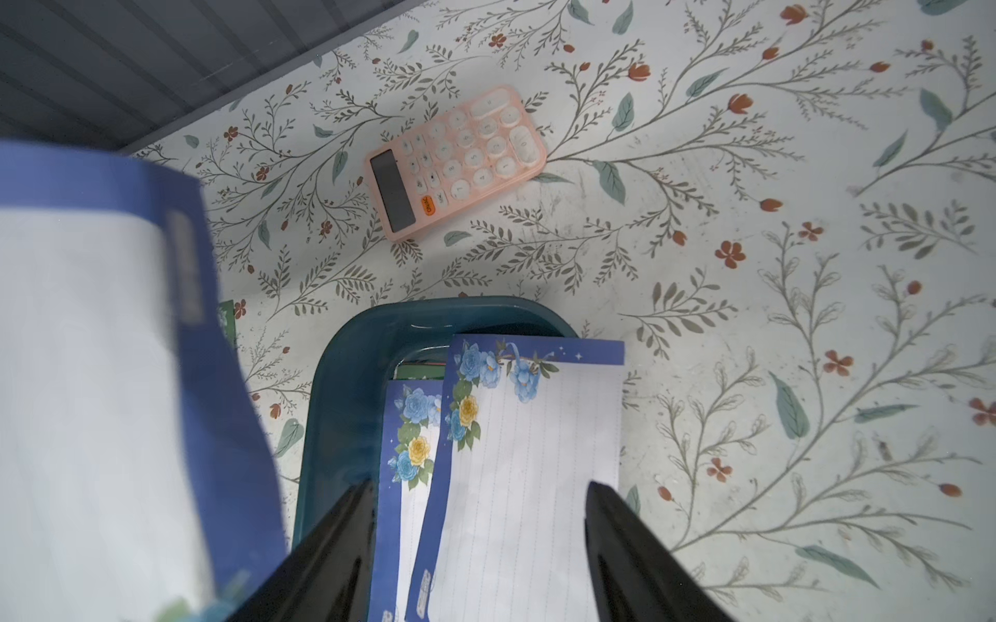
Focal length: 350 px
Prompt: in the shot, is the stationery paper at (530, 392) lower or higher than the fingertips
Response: Higher

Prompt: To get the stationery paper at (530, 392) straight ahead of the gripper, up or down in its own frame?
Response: Down

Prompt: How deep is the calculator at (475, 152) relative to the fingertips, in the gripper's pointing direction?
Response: 9.5 inches

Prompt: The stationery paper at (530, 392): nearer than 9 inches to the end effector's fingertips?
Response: Yes

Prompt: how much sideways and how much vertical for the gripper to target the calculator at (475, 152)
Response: Left by 0.3 inches / up by 2.6 inches

